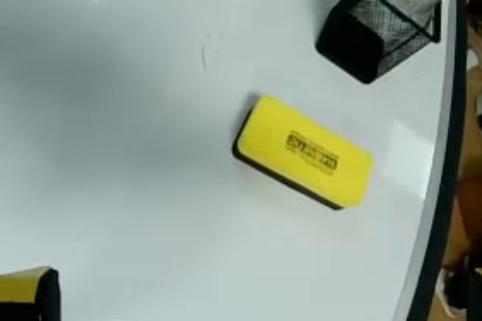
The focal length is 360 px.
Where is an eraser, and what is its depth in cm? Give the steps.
Pixel: (305, 151)
Edge pixels: (289, 185), (322, 126)
Size in the image = sqrt((322 - 289)**2 + (185 - 126)**2) = 68 px
Real size ~ 5.4 cm
Depth = focal length * real size / size in the image = 360 * 5.4 / 68 = 28.6 cm
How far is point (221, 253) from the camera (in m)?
0.245
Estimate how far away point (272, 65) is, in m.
0.322
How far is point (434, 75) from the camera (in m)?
0.418
